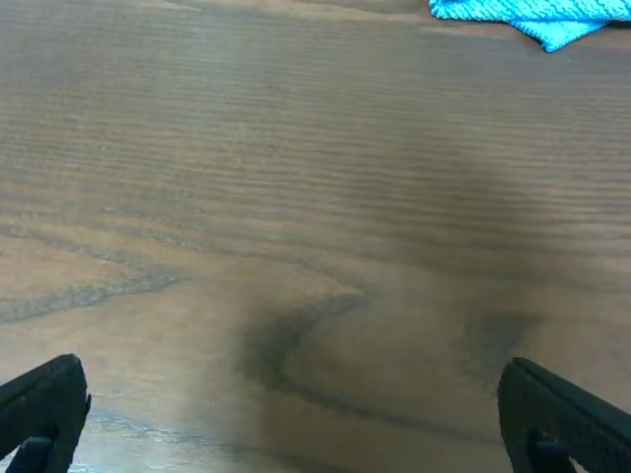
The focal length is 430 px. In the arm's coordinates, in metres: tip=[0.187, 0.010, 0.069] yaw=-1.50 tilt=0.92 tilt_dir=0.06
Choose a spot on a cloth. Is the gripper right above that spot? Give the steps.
Cloth: at (558, 20)
Spot straight below the gripper: (283, 422)
Error right in the image ~ 0.168 m
Error up in the image ~ 0.228 m
Image right, in the arm's axes = (cos(yaw), sin(yaw)) = (cos(-1.50), sin(-1.50)) = (0.071, -0.997)
Image up, in the arm's axes = (-sin(yaw), cos(yaw)) = (0.997, 0.071)
Move = error right * image right + error up * image up = 0.168 * (0.071, -0.997) + 0.228 * (0.997, 0.071) = (0.239, -0.151) m
Goal = tip + move = (0.187, 0.010) + (0.239, -0.151) = (0.426, -0.141) m
Distance to move = sqrt(0.239**2 + (-0.151)**2) = 0.283 m
Lined up (within 0.02 m)? 0.283 >= 0.02, so no
